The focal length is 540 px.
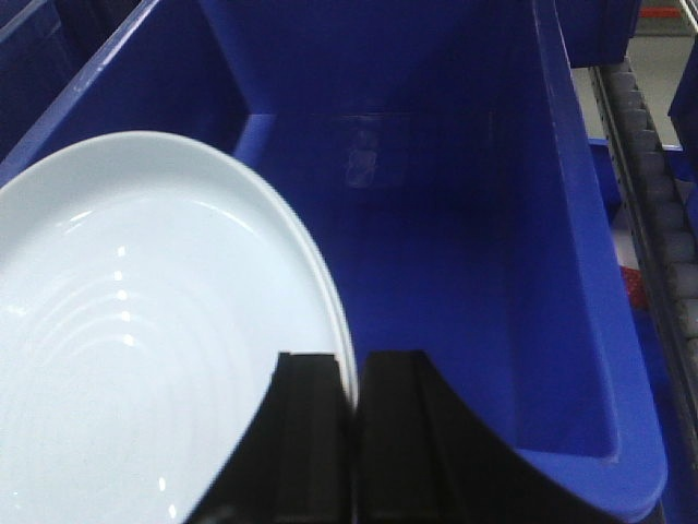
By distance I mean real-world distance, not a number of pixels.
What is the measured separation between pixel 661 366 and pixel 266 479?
0.460 m

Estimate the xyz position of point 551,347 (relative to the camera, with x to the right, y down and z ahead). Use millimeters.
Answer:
(109, 55, 289)

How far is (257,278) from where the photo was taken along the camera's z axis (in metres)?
0.148

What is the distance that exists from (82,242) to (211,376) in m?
0.064

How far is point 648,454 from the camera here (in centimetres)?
18.7

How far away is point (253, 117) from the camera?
655 mm

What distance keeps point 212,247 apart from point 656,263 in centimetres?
44.1

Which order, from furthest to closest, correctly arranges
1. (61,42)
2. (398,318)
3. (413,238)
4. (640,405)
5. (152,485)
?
(61,42) > (413,238) > (398,318) > (640,405) > (152,485)

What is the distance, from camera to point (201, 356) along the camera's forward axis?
5.88 inches

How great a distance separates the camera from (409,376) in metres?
0.100

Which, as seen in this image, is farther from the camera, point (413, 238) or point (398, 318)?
point (413, 238)

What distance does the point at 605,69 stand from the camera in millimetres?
636

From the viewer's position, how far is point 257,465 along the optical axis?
3.03 inches

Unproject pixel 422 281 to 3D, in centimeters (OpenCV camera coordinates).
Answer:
(6.3, 3.1, 45.1)

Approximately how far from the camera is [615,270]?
241mm

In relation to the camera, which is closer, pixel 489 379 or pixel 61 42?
pixel 489 379

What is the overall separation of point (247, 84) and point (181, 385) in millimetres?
542

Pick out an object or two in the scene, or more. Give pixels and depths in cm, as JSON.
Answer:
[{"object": "open blue crate", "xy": [479, 273], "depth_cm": 45.1}, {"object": "pale plate", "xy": [141, 328], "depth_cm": 15.7}]
